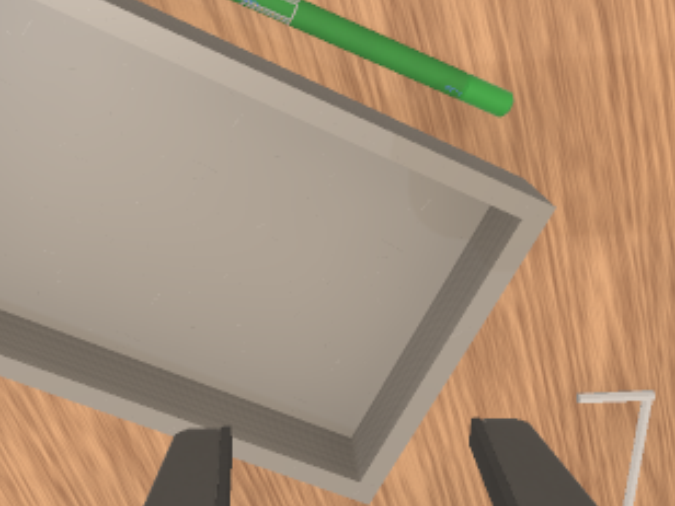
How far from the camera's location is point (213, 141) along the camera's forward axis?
0.191 meters

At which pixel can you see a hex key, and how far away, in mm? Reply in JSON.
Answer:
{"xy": [638, 441], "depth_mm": 250}

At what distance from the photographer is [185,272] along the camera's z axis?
0.676 feet

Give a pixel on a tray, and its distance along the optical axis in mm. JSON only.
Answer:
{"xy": [154, 217], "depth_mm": 198}

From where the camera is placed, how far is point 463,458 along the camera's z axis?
9.80 inches

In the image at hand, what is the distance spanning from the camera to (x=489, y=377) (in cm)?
23.6

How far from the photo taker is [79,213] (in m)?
0.195

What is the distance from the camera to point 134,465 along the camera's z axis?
0.775 ft

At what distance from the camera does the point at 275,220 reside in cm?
20.2

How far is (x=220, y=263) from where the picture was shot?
206 millimetres
